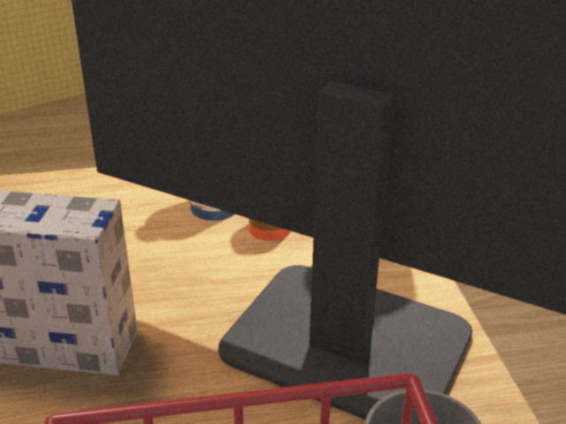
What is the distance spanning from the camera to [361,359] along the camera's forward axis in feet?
2.357

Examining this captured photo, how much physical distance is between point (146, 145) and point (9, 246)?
17.1 cm

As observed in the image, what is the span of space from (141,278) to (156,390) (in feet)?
0.562

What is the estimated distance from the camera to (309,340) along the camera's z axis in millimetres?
749

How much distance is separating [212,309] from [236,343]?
0.225 feet

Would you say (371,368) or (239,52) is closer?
(239,52)

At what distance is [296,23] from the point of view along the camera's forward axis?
0.603m

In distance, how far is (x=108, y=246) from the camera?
663mm

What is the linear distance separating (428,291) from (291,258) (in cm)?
16.1

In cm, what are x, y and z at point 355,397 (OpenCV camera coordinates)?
(6.5, 16.8, 68.7)

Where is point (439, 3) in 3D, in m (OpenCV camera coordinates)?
(0.112, -0.149, 0.541)

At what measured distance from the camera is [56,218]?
25.89 inches

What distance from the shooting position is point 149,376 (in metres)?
0.720

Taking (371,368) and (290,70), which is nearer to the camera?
(290,70)

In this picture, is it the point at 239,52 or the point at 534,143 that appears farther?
the point at 239,52

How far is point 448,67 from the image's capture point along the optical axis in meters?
0.562

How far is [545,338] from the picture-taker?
2.056 m
